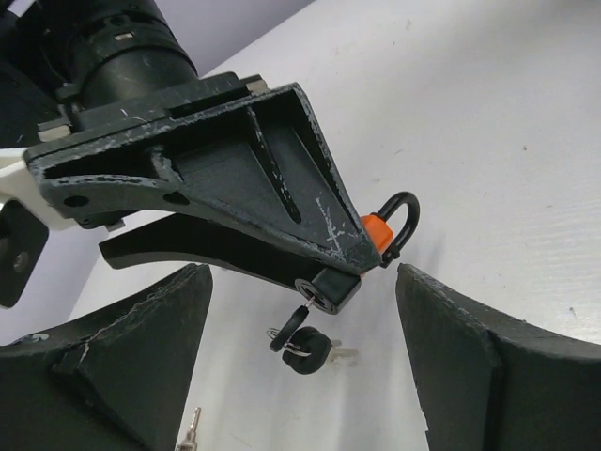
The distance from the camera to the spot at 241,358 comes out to 0.297 m.
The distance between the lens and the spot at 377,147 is 0.320 m.
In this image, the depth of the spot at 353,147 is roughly 0.341 m.
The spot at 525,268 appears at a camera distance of 0.200 m.
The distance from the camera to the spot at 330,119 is 0.387 m.
